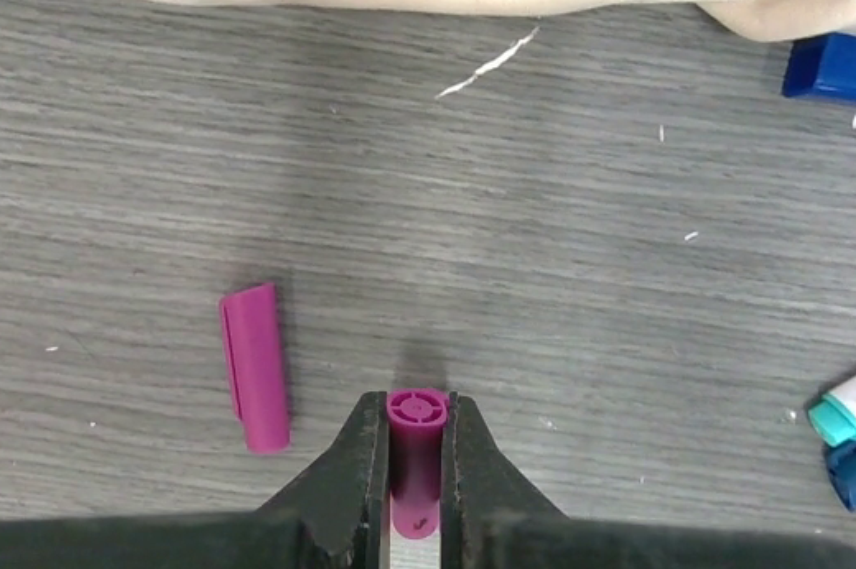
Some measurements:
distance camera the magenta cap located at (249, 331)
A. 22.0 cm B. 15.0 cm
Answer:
B
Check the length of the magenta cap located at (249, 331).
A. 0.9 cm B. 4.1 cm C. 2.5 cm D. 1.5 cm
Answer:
B
